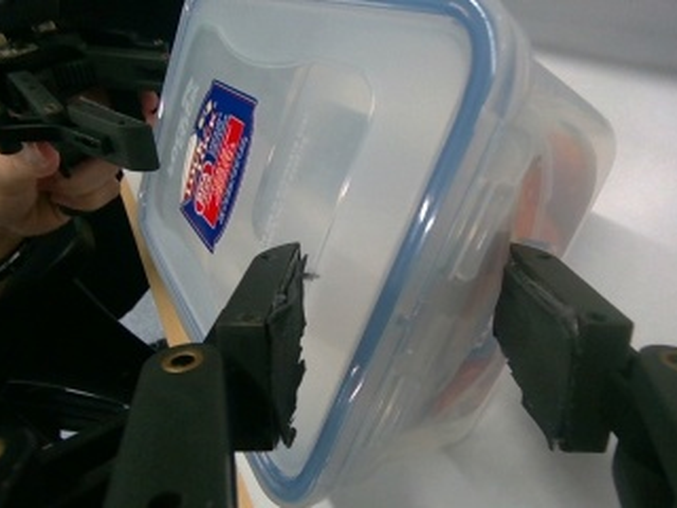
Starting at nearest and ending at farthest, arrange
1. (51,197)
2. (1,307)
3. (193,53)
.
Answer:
(193,53)
(51,197)
(1,307)

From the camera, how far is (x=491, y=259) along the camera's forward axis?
95mm

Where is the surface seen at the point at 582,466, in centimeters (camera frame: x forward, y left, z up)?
(12.9, -7.1, -6.2)

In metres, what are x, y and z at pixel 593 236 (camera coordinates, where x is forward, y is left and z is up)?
(0.154, -0.088, 0.006)

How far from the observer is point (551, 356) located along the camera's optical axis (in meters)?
0.073

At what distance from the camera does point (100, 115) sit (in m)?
0.202

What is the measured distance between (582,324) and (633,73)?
150 millimetres

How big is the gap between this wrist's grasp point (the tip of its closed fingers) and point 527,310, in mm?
37

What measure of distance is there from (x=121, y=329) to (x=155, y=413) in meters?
0.475

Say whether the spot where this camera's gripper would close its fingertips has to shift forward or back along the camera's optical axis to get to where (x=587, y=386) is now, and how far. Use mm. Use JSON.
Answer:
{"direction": "back", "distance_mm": 44}

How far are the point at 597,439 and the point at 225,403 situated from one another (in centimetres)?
5.7

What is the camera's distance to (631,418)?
0.062m

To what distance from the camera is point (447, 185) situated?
79mm

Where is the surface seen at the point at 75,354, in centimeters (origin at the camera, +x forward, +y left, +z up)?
(46.4, 25.9, -9.9)

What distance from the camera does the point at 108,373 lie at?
491 mm

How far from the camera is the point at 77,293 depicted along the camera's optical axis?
44.4 centimetres

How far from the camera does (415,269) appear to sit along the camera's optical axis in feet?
0.267

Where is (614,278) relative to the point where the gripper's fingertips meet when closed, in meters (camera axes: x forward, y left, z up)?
(0.032, -0.075, -0.001)

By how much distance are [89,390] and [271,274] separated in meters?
0.489

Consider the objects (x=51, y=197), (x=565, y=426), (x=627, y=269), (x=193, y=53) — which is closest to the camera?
(x=565, y=426)

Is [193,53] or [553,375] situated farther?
[193,53]

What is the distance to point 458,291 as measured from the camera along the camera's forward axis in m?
0.092

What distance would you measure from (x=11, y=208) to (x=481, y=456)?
293mm

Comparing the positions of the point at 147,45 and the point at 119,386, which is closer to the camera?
the point at 147,45

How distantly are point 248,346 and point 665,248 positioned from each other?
13.5 centimetres

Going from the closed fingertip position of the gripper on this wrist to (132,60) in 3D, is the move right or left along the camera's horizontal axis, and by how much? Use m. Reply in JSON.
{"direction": "left", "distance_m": 0.125}

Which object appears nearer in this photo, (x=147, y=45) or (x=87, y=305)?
(x=147, y=45)
